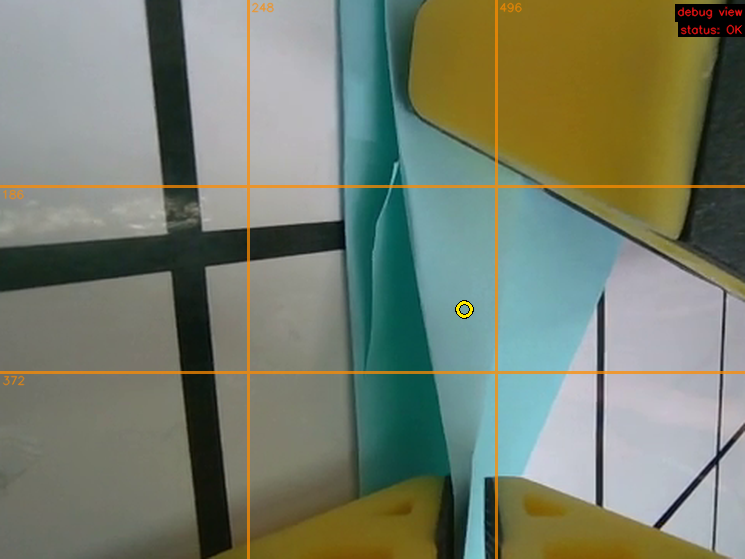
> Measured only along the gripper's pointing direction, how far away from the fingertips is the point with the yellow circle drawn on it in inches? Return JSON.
{"result_in": 0.7}
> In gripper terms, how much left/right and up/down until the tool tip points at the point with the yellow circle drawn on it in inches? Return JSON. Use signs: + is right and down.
{"right_in": 0.0, "down_in": -0.9}
